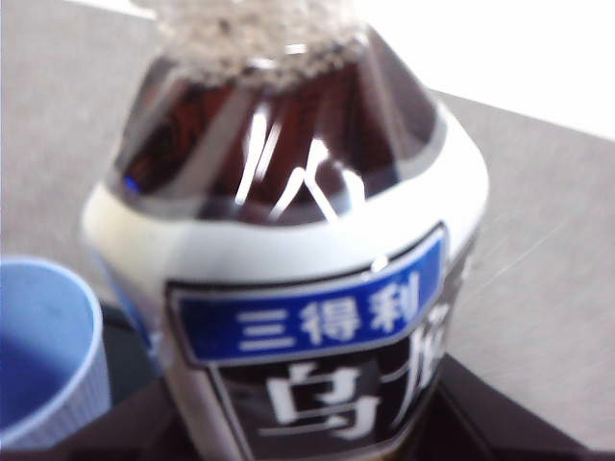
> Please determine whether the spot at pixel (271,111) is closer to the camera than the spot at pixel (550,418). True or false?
true
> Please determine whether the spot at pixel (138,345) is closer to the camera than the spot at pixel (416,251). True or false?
false
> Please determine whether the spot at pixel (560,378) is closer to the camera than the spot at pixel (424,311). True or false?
false
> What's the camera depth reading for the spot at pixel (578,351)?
34.4 centimetres
